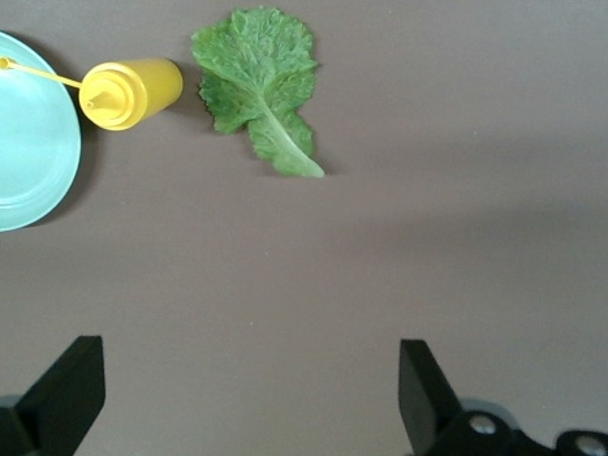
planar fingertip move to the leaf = Left: 0.7 inches; up: 4.8 inches.
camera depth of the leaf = 18.5 inches.
